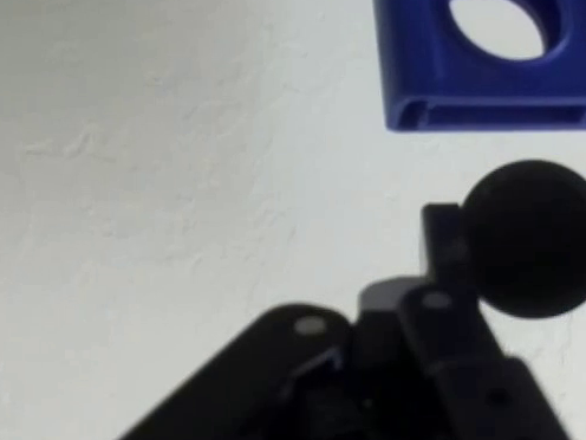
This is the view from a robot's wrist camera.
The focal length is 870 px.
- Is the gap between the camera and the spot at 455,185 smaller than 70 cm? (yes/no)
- Yes.
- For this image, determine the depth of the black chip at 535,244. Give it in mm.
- 158 mm.
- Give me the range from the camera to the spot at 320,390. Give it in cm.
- 11.5 cm.
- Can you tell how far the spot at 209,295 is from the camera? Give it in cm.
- 29.3 cm.
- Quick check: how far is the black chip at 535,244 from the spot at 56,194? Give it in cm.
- 16.8 cm.
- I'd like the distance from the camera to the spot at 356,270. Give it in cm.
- 32.4 cm.
